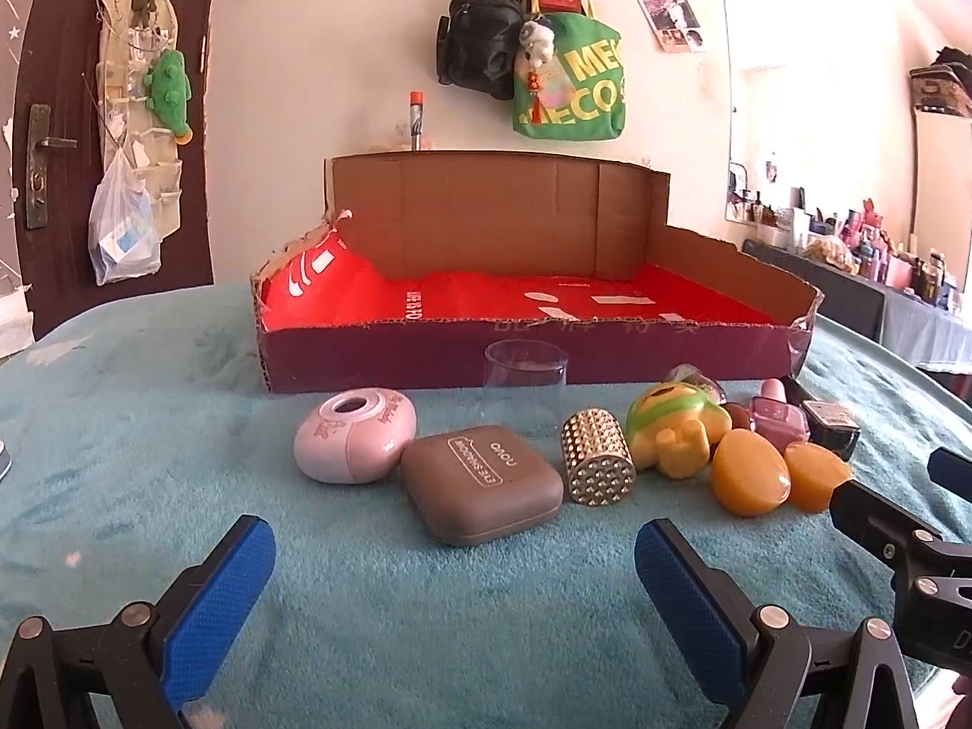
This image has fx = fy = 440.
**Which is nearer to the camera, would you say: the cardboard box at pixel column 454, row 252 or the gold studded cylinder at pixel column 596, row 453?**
The gold studded cylinder is nearer.

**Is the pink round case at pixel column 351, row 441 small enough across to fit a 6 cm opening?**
Yes.

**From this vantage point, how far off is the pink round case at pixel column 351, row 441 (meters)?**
Roughly 0.151 m.

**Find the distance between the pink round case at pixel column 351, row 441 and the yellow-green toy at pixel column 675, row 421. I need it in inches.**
Just about 4.7 in.

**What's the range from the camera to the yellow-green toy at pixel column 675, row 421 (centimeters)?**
Maybe 15.2 cm.

